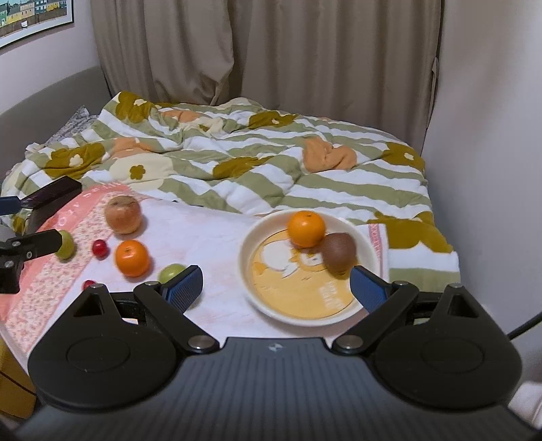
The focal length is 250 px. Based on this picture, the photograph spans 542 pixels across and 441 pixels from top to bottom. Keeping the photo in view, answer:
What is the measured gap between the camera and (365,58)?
1085 mm

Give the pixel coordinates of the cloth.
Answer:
(210, 230)

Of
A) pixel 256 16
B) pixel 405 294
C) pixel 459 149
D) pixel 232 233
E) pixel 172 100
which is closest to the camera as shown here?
pixel 405 294

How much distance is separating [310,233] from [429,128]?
1126mm

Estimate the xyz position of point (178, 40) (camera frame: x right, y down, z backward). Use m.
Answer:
(-0.545, -0.957, -1.117)

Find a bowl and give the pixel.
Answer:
(305, 313)

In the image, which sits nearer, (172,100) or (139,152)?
(139,152)

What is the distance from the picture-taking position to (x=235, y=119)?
3.773ft

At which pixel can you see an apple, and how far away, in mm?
(122, 214), 365 mm

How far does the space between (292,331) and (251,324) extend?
0.053m

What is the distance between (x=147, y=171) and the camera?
839mm

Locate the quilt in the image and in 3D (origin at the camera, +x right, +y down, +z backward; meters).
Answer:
(254, 163), at (-0.071, -0.166, -0.883)

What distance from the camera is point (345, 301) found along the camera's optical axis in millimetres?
313

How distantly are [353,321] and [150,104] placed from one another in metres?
1.266

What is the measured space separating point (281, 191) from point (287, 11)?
1.003m

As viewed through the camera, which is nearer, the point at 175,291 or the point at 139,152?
the point at 175,291

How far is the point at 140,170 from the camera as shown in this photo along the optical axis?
0.835 meters

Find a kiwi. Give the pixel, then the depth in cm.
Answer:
(339, 253), 33.6 cm

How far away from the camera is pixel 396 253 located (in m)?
0.497

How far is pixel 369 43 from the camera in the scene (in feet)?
3.343

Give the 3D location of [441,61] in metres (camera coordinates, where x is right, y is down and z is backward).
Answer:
(0.811, -0.723, -0.871)

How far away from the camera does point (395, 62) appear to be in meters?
1.056
